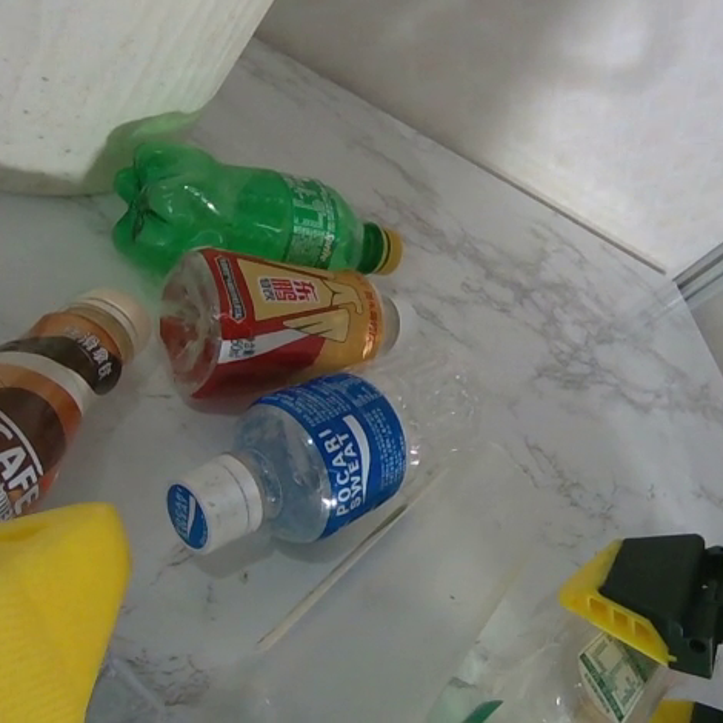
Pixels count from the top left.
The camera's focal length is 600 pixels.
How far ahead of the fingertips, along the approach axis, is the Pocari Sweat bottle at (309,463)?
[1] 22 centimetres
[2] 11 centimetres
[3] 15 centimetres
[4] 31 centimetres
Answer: 2
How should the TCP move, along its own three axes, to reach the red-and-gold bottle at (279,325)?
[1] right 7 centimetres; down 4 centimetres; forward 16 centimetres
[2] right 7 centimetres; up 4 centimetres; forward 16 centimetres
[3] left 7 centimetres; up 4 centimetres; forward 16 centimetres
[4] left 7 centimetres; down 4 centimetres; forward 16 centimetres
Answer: 4
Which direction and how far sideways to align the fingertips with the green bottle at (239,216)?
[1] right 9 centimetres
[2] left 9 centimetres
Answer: 2
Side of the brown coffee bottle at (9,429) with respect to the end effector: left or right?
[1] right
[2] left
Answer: 2
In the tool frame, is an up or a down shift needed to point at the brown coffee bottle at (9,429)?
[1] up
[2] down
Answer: 2
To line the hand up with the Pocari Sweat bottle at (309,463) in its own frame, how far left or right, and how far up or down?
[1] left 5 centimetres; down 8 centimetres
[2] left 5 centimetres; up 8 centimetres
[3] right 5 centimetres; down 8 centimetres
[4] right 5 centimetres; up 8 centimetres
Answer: 1
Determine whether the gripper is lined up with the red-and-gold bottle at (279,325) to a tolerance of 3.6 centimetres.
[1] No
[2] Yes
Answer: 1
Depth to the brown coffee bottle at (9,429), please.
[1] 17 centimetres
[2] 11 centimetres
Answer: 1
